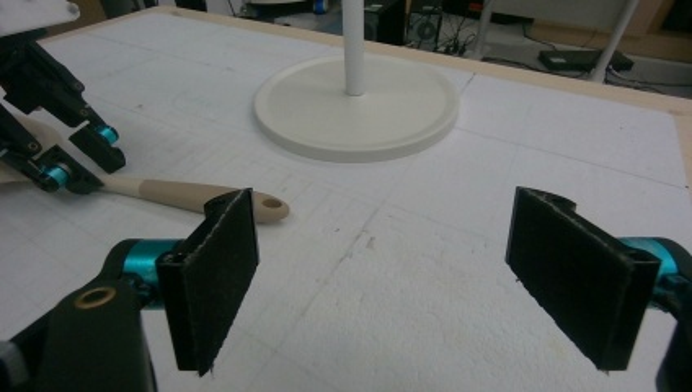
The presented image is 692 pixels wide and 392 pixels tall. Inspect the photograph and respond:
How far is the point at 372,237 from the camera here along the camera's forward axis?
0.24 m

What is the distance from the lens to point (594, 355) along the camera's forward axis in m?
0.07

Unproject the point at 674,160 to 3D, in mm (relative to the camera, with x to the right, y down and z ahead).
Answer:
(272, -29, 292)

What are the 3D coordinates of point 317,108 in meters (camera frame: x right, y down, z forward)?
(-0.027, -0.084, 0.343)

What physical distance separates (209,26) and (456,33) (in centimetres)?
211.9

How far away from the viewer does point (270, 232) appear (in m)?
0.24

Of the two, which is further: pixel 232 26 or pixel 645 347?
pixel 232 26

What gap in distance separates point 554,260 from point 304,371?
0.443ft

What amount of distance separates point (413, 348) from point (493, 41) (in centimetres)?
254.4

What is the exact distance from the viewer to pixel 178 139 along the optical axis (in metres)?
0.33

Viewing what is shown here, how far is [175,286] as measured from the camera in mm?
64

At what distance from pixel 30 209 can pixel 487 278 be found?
0.33 meters

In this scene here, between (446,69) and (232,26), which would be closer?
(446,69)

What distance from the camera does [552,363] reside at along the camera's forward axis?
175mm

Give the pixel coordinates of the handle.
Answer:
(196,200)

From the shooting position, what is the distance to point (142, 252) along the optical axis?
76mm

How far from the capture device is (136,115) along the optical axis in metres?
0.37
